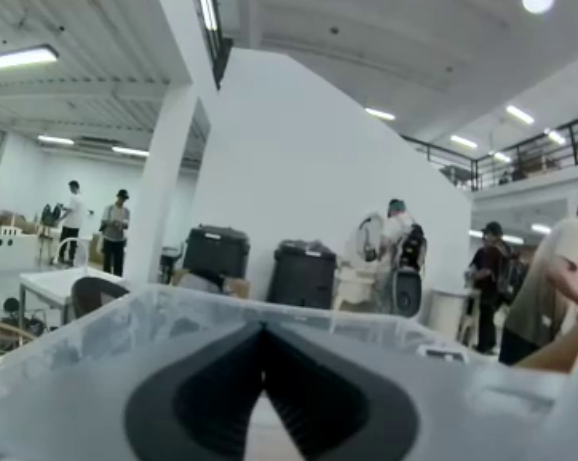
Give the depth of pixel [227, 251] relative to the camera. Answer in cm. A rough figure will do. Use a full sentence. Pixel [227, 251] is at a depth of 206 centimetres.
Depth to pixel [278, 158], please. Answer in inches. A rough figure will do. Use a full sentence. The distance between the lens and pixel [278, 158] is 115 inches.
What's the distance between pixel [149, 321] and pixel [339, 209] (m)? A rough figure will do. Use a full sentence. Between pixel [149, 321] and pixel [339, 209], the distance is 2.82 metres.
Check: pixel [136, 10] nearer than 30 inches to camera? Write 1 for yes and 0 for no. 0
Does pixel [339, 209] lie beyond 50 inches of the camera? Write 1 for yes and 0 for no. 1
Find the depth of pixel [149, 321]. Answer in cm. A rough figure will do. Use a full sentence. Looking through the camera, pixel [149, 321] is about 44 centimetres away.
